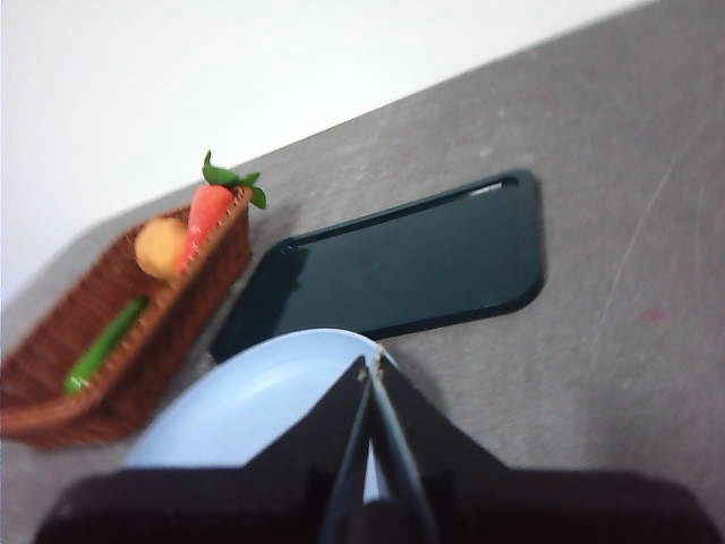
What's the distance from my viewpoint to the plate at x=244, y=413 in metres? Answer in a sentence.
The plate at x=244, y=413 has a depth from the camera of 0.348 m.
What's the distance from my viewpoint to the surface at x=656, y=245 in metres? Answer in a sentence.
The surface at x=656, y=245 has a depth from the camera of 0.294 m.
What's the distance from my viewpoint to the surface at x=338, y=491 in metres? Answer in a sentence.
The surface at x=338, y=491 has a depth from the camera of 0.081 m.
